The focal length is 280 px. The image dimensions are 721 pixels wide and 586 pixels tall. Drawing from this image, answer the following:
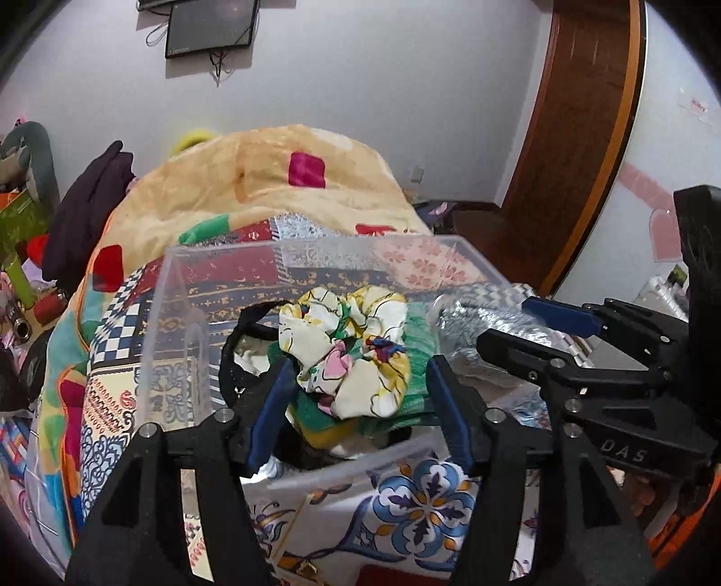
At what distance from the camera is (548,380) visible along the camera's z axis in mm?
92

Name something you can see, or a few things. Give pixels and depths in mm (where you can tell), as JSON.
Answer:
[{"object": "wooden door", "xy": [576, 135]}, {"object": "green knit cloth", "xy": [415, 333], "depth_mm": 165}, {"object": "yellow quilt", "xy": [270, 180], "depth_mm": 527}, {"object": "clear plastic box", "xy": [180, 288]}, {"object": "floral white-yellow cloth", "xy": [355, 352], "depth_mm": 132}]

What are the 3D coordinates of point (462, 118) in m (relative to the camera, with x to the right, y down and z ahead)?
(0.662, -1.127, 1.463)

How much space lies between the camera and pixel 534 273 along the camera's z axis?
60.59 inches

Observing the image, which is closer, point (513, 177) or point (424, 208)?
point (424, 208)

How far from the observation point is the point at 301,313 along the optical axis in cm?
14.8

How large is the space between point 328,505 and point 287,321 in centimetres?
11.5

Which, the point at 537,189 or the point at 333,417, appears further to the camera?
the point at 537,189

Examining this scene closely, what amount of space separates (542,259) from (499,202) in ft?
2.154

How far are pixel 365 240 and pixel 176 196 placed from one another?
1.603ft

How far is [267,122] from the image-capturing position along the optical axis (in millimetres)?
1125

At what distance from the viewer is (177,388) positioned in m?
0.126

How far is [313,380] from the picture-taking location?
0.119 metres

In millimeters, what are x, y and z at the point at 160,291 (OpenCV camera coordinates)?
(-116, 0, 129)

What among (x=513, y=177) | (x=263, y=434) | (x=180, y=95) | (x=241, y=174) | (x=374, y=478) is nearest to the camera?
(x=263, y=434)

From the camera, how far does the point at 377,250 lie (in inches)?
9.16

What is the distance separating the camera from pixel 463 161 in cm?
171.2

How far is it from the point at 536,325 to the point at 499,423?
11.1 cm
